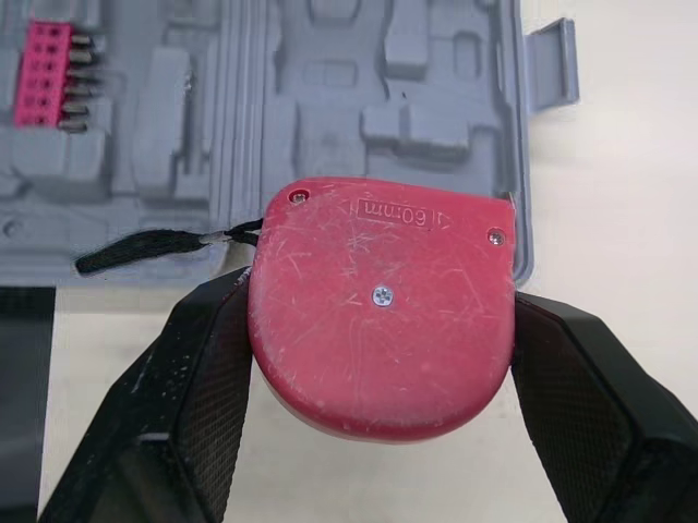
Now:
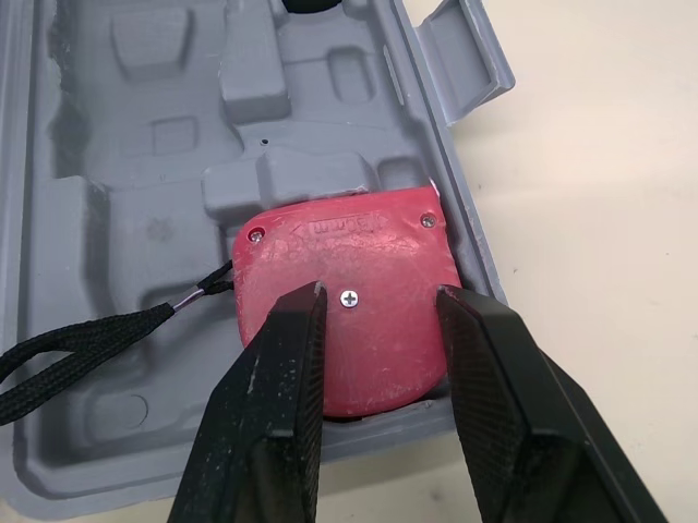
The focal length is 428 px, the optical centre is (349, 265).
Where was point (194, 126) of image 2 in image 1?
[355, 71]
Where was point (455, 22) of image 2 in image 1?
[553, 41]
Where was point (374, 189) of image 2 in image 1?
[470, 145]
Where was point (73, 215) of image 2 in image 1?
[287, 121]
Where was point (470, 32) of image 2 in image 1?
[561, 54]
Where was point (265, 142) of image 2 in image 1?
[403, 95]
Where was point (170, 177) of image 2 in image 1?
[336, 105]
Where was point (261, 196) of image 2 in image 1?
[400, 135]
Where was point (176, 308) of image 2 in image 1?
moved
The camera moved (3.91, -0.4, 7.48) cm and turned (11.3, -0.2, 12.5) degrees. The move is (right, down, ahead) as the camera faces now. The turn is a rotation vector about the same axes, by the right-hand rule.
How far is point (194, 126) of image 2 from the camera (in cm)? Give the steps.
In image 1: (355, 71)
Lens distortion: small
Without the rotation = (355, 71) rotated by (-11.3, 0.2, -12.5) degrees = (325, 168)
Disparity in x = 325 - 194 = 131 px
Pixels from centre = 325 - 349 = -24 px
Depth = (focal length × move right - pixels from centre × move ahead) / disparity = (428 × 3.91 - (-24) × 7.48) / 131 = (1673.48 - (-179.52)) / 131 = 1853 / 131 = 14.1 cm
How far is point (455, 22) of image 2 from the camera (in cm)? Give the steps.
In image 1: (553, 41)
Lens distortion: small
Without the rotation = (553, 41) rotated by (-11.3, 0.2, -12.5) degrees = (497, 104)
Disparity in y = 104 - 22 = 82 px
Pixels from centre = 104 - 265 = -161 px
Depth = (focal length × move down - pixels from centre × move ahead) / disparity = (428 × (-0.4) - (-161) × 7.48) / 82 = (-171.2 - (-1204.28)) / 82 = 1033.08 / 82 = 12.6 cm
